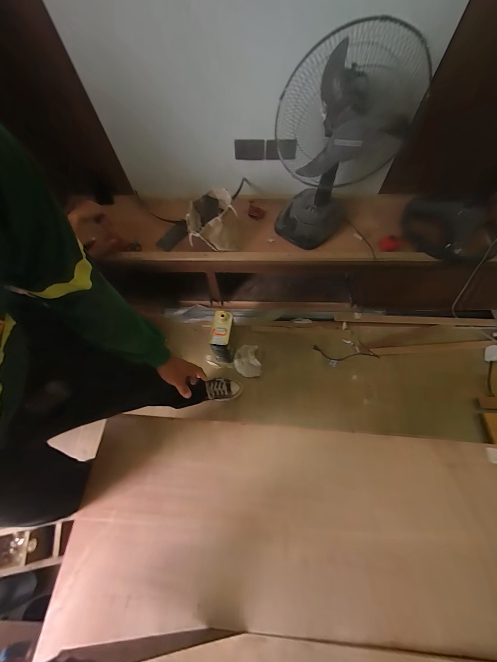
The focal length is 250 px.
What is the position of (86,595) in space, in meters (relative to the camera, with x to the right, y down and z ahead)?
(-0.384, 0.626, 0.585)

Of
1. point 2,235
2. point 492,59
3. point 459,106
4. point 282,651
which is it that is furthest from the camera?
point 459,106

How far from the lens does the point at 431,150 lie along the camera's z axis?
4.328ft

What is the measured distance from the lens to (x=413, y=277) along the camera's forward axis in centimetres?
112.8

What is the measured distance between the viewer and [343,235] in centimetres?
105.0

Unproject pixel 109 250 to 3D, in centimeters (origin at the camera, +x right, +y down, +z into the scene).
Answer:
(-57.9, -33.3, 102.6)

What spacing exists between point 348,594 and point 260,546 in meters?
0.218

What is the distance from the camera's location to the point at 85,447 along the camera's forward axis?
111.3cm

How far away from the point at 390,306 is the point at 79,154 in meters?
1.648

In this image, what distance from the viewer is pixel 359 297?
4.267 ft

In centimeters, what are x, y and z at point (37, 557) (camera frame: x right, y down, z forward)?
(-73.3, 79.0, 86.0)

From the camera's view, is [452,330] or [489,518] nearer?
[489,518]

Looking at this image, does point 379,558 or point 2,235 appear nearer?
point 2,235

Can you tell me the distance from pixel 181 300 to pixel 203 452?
850mm

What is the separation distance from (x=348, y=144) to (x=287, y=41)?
0.939 feet

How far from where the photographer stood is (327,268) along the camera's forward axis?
40.35 inches

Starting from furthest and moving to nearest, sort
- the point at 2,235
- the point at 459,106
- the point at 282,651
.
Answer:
the point at 459,106 > the point at 282,651 > the point at 2,235

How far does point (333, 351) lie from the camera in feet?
4.128

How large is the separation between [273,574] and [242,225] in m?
1.215

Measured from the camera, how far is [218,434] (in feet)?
2.451

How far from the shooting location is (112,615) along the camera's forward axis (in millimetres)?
564

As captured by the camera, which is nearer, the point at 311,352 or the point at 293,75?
the point at 293,75

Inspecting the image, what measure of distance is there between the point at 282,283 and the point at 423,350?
30.03 inches
